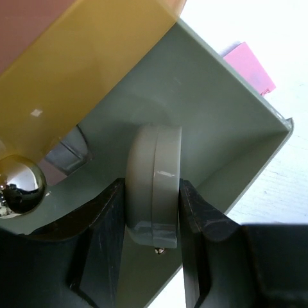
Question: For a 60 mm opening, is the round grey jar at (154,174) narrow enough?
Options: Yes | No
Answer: Yes

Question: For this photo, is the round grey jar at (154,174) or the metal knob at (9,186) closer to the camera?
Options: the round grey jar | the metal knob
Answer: the metal knob

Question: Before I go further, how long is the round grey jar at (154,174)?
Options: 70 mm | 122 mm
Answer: 70 mm

